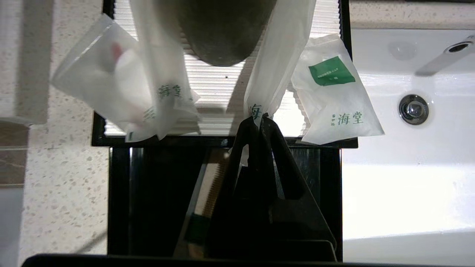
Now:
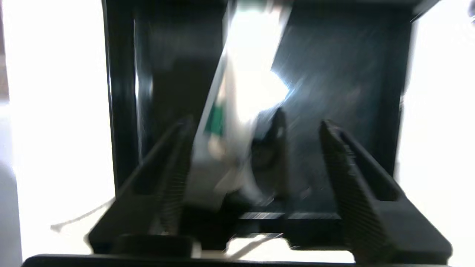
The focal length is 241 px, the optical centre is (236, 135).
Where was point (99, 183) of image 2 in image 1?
out of view
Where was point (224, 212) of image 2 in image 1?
out of view
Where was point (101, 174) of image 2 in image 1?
out of view
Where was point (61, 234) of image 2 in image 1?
out of view
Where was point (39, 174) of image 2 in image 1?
out of view
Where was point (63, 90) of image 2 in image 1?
[68, 199]
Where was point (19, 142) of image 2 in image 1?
[24, 247]
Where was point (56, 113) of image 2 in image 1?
[60, 220]
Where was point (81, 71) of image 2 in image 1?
[85, 183]
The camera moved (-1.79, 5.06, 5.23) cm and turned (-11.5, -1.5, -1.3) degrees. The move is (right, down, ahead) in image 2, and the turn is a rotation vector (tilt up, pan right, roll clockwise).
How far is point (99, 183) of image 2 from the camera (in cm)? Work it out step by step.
In image 1: out of view, so can't triangulate
Estimated depth ≈ 21.1 cm
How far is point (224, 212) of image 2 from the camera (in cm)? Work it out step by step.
In image 1: out of view, so can't triangulate
Estimated depth ≈ 21.5 cm
